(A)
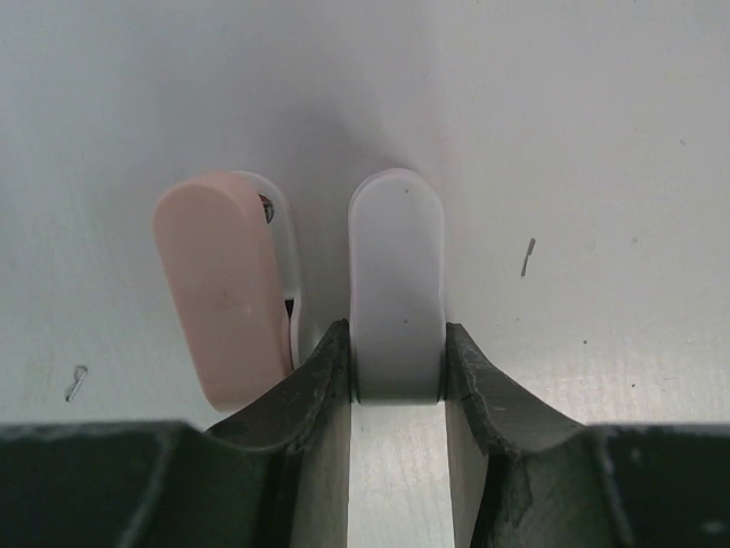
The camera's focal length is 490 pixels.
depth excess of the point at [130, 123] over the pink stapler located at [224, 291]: 31 mm
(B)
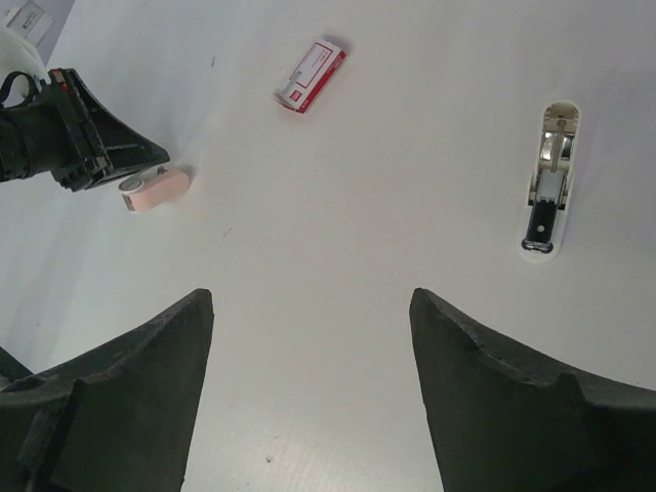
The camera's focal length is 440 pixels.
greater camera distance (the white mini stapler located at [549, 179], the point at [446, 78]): The point at [446, 78]
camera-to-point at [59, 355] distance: 488 mm
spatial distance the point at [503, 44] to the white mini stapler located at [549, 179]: 129 mm
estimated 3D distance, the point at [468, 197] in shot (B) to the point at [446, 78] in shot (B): 106 mm
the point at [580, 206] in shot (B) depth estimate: 301 mm
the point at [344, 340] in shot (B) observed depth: 350 mm
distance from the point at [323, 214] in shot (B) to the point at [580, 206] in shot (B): 194 mm
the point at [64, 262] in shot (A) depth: 154 mm
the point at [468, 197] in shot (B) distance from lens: 335 mm
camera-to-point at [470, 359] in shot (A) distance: 110 mm
